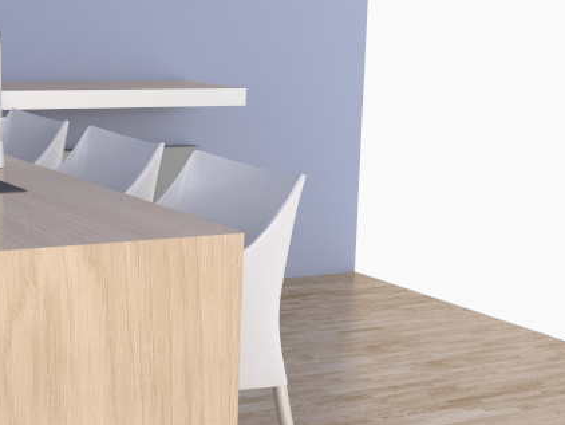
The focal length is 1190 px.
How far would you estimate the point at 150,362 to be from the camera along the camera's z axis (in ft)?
6.81

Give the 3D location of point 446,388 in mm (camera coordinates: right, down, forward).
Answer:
(489, 529, 3706)

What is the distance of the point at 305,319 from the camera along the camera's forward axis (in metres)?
4.43

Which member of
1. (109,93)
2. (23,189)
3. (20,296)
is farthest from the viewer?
(109,93)

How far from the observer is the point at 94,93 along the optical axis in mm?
3972

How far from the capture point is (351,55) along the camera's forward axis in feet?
16.8

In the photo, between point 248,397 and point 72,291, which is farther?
point 248,397

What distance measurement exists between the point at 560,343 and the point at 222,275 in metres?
2.43

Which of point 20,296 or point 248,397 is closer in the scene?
point 20,296

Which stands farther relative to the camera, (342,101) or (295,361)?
(342,101)

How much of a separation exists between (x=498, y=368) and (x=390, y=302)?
34.2 inches

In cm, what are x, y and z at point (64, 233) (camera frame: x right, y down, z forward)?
(-38, 4, 205)

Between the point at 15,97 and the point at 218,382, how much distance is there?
1944 mm

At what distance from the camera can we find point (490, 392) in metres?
3.69

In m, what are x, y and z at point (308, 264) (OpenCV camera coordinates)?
(0.11, 0.22, 5.17)

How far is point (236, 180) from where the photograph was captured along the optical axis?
8.78 feet

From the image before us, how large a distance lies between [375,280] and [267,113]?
86cm

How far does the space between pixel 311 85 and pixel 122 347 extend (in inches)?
122

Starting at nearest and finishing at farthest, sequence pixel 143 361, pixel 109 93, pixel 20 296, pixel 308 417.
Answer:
pixel 20 296 < pixel 143 361 < pixel 308 417 < pixel 109 93

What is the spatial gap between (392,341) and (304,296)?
660 mm

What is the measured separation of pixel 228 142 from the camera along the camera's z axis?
15.9ft

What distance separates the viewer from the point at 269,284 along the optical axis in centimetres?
239

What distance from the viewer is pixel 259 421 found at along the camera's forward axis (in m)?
3.30
